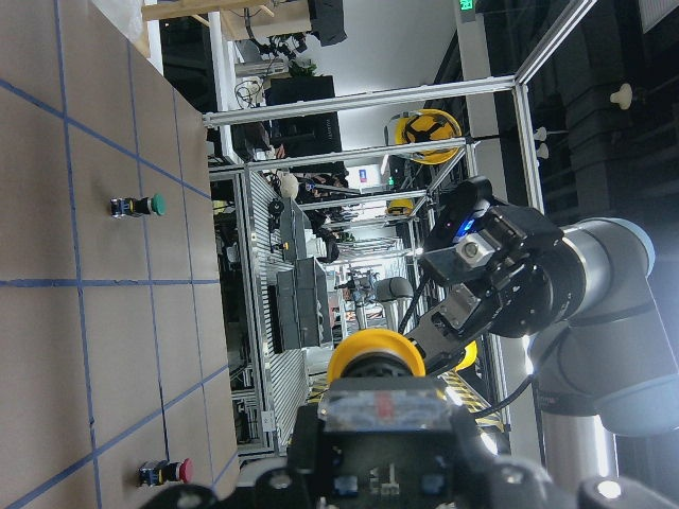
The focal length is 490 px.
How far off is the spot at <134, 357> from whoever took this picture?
about 33.0 in

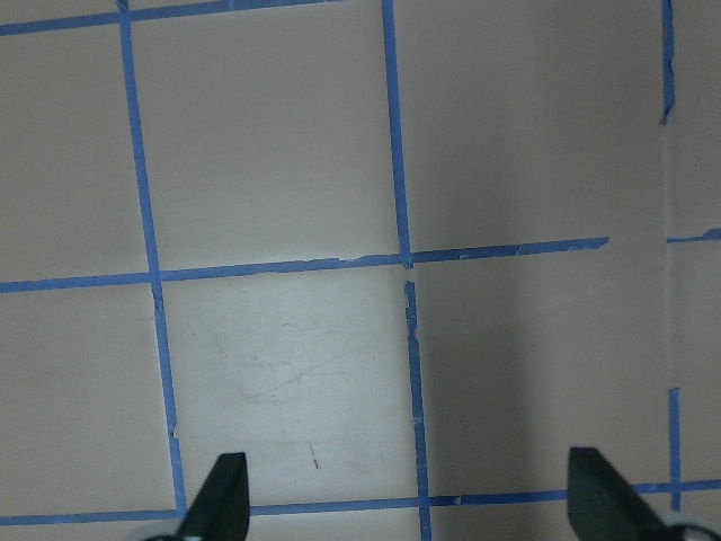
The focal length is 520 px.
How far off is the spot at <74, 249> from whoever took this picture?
about 19.8 in

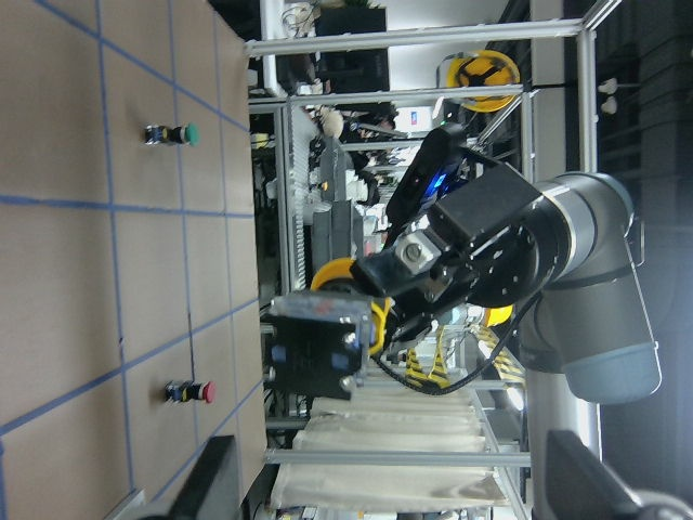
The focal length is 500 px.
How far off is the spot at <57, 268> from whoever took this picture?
about 24.0 in

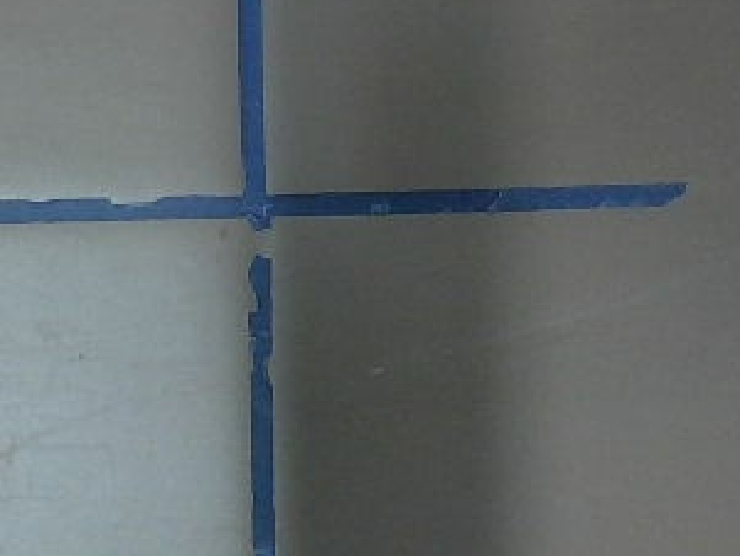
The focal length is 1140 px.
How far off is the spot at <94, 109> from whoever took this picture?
about 18.8 in

